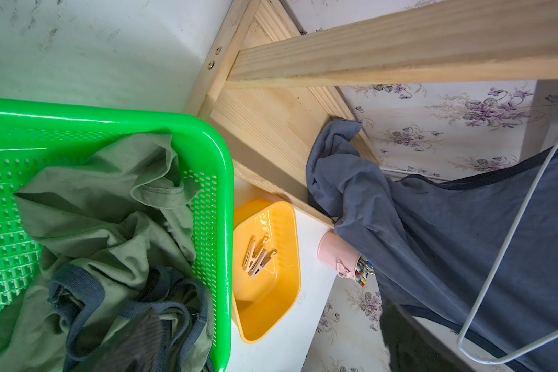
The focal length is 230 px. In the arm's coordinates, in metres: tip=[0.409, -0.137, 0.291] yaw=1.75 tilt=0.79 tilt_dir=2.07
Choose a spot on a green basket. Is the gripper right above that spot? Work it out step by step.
Green basket: at (0, 251)
Spot straight below the gripper: (125, 193)
Offset right in the picture ~ -0.107 m
Offset up in the picture ~ -0.042 m
Picture right, in the arm's axes = (cos(yaw), sin(yaw)) = (cos(1.75), sin(1.75)) = (-0.178, 0.984)
Picture up, in the arm's axes = (-sin(yaw), cos(yaw)) = (-0.984, -0.178)
Move = offset right * picture right + offset up * picture up = -0.107 * (-0.178, 0.984) + (-0.042) * (-0.984, -0.178) = (0.060, -0.098) m
New position = tip + move = (0.409, -0.137) + (0.060, -0.098) = (0.469, -0.235) m
Distance to move = sqrt(0.060**2 + (-0.098)**2) = 0.115 m
Lined up (within 0.02 m)? 0.115 >= 0.02, so no
